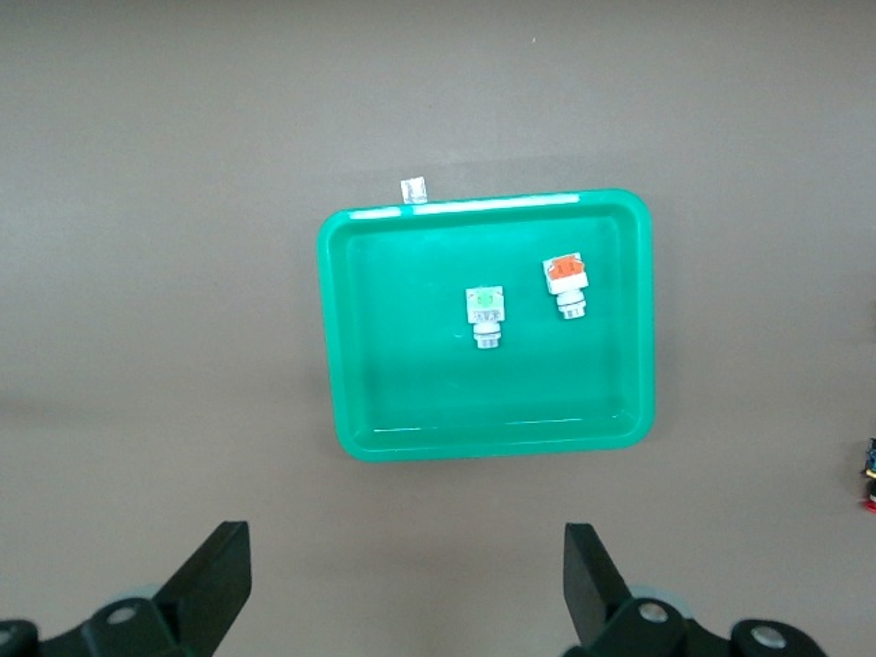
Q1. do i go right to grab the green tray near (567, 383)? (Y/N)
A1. Y

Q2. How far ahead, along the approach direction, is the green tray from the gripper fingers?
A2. 410 mm

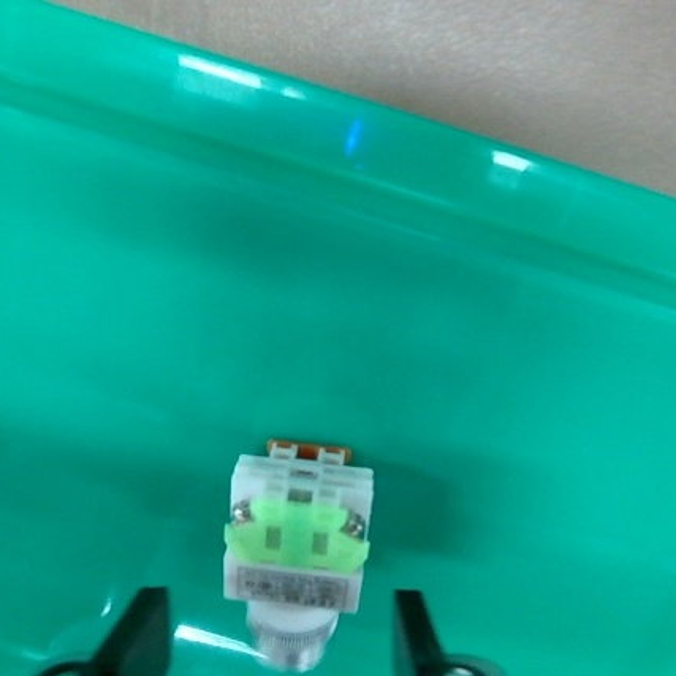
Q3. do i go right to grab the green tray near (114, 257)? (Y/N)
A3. N

